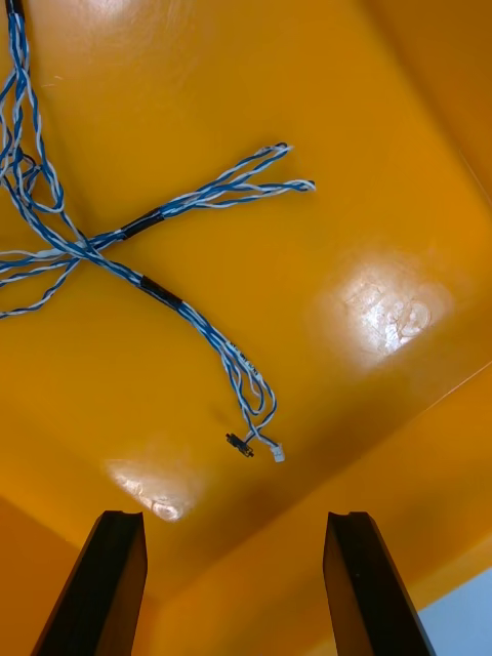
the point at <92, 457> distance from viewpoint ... 20.0 centimeters
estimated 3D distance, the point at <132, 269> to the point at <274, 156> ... 7.3 centimeters
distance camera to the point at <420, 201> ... 17.0 centimeters
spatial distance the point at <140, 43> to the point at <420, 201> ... 12.5 centimeters
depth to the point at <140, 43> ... 14.5 centimeters
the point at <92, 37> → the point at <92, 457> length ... 17.9 centimeters
